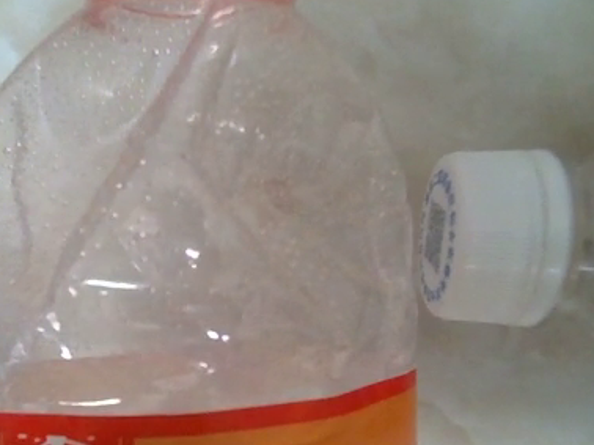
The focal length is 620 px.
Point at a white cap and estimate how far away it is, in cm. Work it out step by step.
Location: (497, 209)
Endpoints: (496, 151), (496, 323)
Apparent size = 323 - 151 = 172 px
True size ≈ 2.9 cm
Depth = focal length · true size / apparent size = 620 · 2.9 / 172 = 10.5 cm
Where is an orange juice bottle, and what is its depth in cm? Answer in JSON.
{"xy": [179, 299], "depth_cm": 6.3}
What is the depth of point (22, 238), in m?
0.070
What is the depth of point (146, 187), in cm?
6.9
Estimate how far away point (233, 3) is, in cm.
7.8
